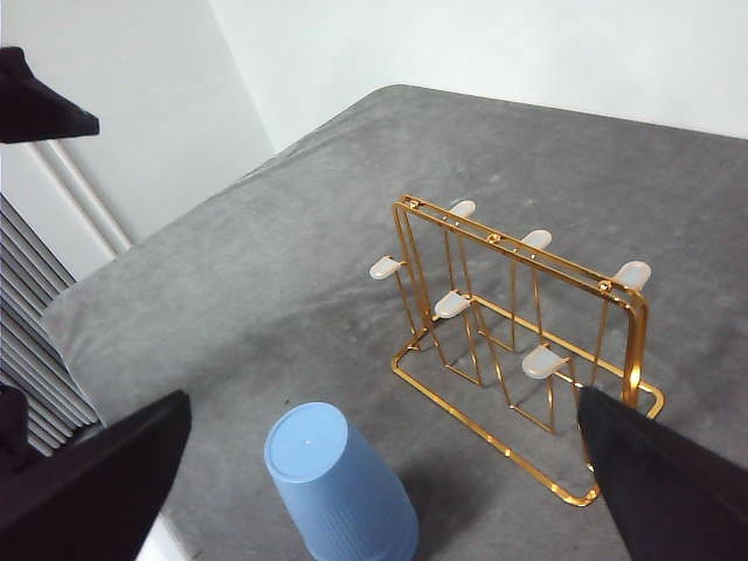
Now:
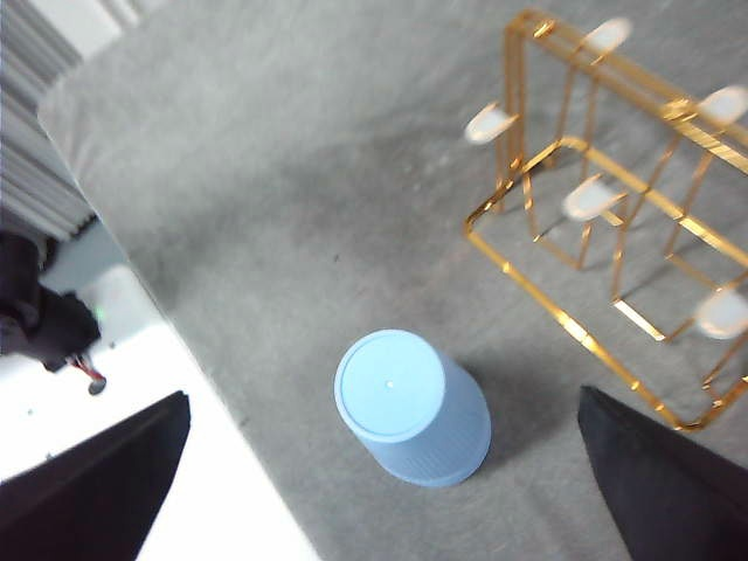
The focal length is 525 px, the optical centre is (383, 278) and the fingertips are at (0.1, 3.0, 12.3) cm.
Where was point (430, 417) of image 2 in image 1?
[335, 460]
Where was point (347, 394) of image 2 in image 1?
[275, 453]
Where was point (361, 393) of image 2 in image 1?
[285, 450]
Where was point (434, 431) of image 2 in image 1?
[341, 479]
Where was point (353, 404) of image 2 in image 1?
[278, 459]
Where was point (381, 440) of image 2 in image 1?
[295, 481]
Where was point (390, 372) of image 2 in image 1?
[308, 434]
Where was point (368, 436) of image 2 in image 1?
[286, 480]
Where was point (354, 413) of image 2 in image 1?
[278, 465]
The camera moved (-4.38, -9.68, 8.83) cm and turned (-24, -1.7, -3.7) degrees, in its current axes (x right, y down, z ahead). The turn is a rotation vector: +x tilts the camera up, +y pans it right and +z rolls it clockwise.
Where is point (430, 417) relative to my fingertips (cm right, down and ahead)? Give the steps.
Match in image 1: (335, 460)
Lens distortion: small
With the camera's turn undone = (335, 460) rotated by (24, 1.7, 3.7) degrees = (349, 230)
Shift in y = 230 - 417 = -187 px
Pixels from centre = 230 - 278 = -48 px
Depth = (focal length · move down - pixels from centre · move ahead) / shift = (525 · (-9.68) - (-48) · 8.83) / (-187) = (-5082 - (-423.84)) / (-187) = -4658.16 / (-187) = 24.9 cm
Right of the camera = (x - centre x) · depth / focal length = (430 - 383) · 24.9 / 525 = 2.2 cm
Down from the camera = (y - centre y) · depth / focal length = (417 - 278) · 24.9 / 525 = 6.6 cm
From the fingertips = (right, down, depth) - fingertips = (2.2, 6.6, 24.9) - (0.1, 3.0, 12.3) = (2.1, 3.6, 12.6) cm
Would the fingertips close on that exact spot? no
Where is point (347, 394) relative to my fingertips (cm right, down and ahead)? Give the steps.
Match in image 1: (275, 453)
Lens distortion: small
With the camera's turn undone = (275, 453) rotated by (24, 1.7, 3.7) degrees = (292, 220)
Shift in y = 220 - 394 = -174 px
Pixels from centre = 220 - 278 = -58 px
Depth = (focal length · move down - pixels from centre · move ahead) / shift = (525 · (-9.68) - (-58) · 8.83) / (-174) = (-5082 - (-512.14)) / (-174) = -4569.86 / (-174) = 26.3 cm
Right of the camera = (x - centre x) · depth / focal length = (347 - 383) · 26.3 / 525 = -1.8 cm
Down from the camera = (y - centre y) · depth / focal length = (394 - 278) · 26.3 / 525 = 5.8 cm
From the fingertips = (right, down, depth) - fingertips = (-1.8, 5.8, 26.3) - (0.1, 3.0, 12.3) = (-1.9, 2.8, 14.0) cm
Would the fingertips close on that exact spot? no
